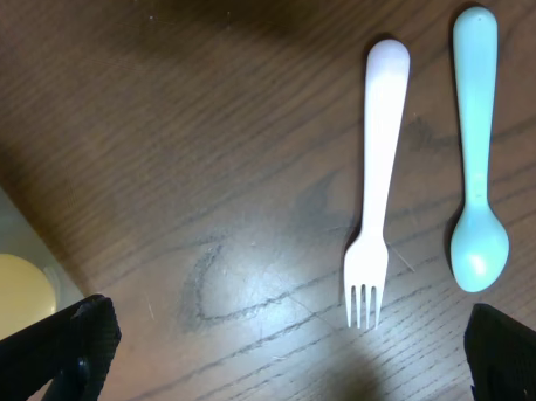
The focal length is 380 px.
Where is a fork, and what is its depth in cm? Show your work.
Location: (382, 172)
Endpoints: (357, 326), (390, 38)
Apparent span = √((390 − 357)² + (326 − 38)²) = 290 px
Physical span ≈ 16.6 cm
Distance from the camera = focal length × physical span / apparent span = 380 × 16.6 / 290 = 21.8 cm
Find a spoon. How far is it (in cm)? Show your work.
Location: (476, 137)
Endpoints: (478, 6), (478, 291)
Apparent span = 291 − 6 = 285 px
Physical span ≈ 15.6 cm
Distance from the camera = focal length × physical span / apparent span = 380 × 15.6 / 285 = 20.8 cm
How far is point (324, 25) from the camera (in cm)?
19.3
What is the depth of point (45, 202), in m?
0.214
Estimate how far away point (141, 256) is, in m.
0.223
